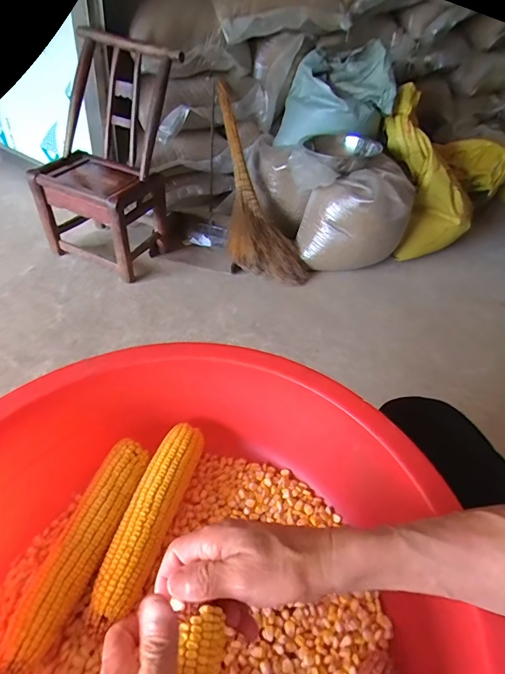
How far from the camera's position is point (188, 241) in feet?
5.059

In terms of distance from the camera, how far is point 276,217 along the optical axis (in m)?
1.601

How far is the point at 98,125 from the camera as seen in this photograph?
4.548ft

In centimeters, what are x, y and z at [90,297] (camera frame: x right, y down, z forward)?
(-51.0, -12.4, 124.1)

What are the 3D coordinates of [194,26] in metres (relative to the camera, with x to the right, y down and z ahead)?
(-0.187, -0.991, 1.259)

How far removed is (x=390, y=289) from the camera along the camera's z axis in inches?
59.56

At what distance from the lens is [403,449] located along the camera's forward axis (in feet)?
1.325

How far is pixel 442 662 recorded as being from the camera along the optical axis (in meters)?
0.325

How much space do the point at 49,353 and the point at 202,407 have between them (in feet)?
2.414

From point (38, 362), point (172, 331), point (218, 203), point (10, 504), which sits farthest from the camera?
point (218, 203)

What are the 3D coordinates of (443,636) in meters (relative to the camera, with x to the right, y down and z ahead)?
(0.163, 0.255, 0.335)

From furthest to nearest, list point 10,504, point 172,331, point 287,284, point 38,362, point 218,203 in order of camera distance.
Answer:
point 218,203
point 287,284
point 172,331
point 38,362
point 10,504

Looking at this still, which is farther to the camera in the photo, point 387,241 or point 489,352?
point 387,241

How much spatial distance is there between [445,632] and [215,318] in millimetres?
1050

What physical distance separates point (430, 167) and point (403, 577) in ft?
5.298

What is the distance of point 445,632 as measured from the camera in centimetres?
33.5

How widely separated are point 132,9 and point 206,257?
2.515 ft

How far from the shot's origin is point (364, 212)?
1.309 meters

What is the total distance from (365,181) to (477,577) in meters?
1.254

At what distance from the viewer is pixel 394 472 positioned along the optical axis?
1.348 ft

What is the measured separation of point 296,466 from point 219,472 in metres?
0.101

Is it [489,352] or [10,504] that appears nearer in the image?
[10,504]

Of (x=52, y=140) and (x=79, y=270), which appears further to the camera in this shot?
(x=52, y=140)
